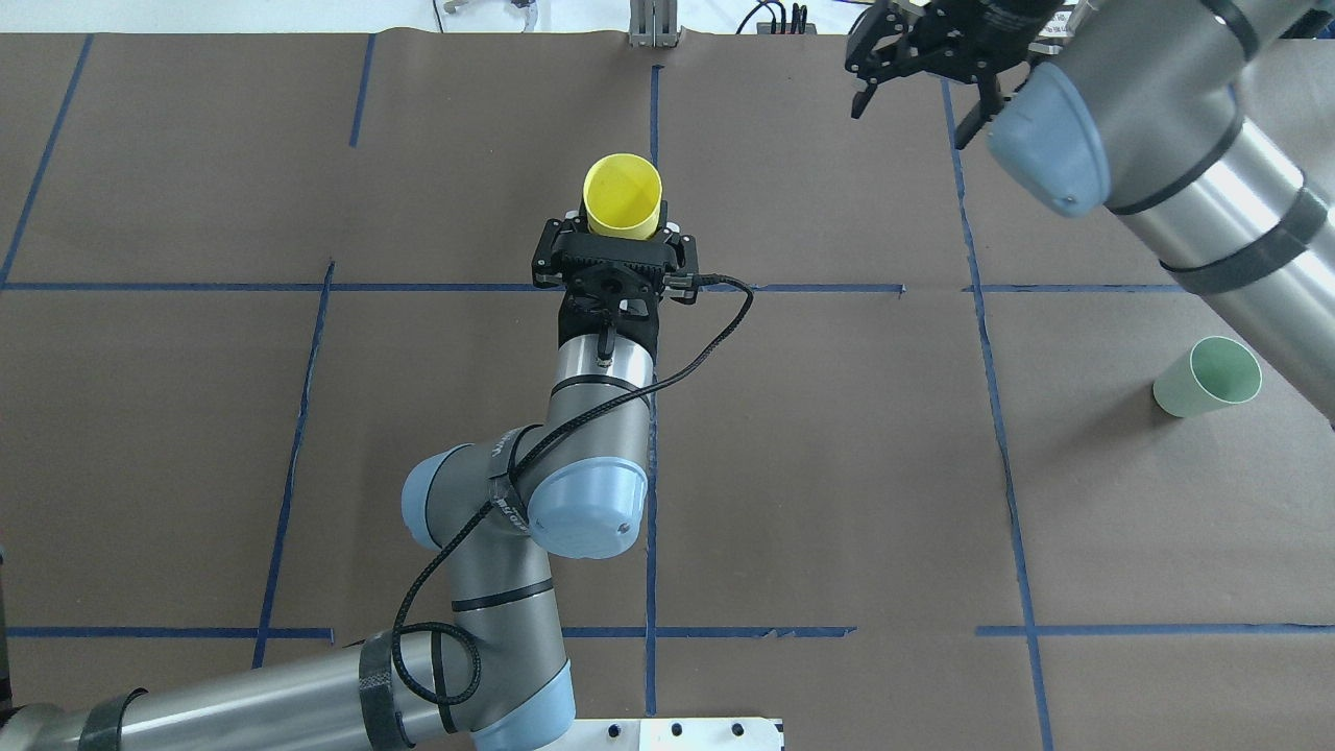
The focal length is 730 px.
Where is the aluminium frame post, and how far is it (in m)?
(653, 23), 0.990 m
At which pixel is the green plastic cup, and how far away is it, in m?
(1218, 371), 0.821 m
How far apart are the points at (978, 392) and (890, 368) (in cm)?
10.5
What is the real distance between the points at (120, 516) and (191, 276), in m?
0.293
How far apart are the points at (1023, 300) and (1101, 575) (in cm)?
32.7
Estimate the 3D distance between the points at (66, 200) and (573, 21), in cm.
75.0
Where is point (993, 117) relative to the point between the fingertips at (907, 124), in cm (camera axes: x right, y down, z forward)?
5.4, 0.7, -3.7
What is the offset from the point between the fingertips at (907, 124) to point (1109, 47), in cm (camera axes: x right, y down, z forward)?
2.2, 4.4, -24.1
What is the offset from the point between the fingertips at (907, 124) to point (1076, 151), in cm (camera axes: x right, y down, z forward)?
1.1, 9.3, -23.0
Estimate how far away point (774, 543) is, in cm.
79.0
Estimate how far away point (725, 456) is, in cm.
82.4
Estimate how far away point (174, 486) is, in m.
0.799
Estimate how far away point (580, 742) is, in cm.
70.6
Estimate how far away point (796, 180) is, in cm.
95.7
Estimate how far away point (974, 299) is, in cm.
89.7
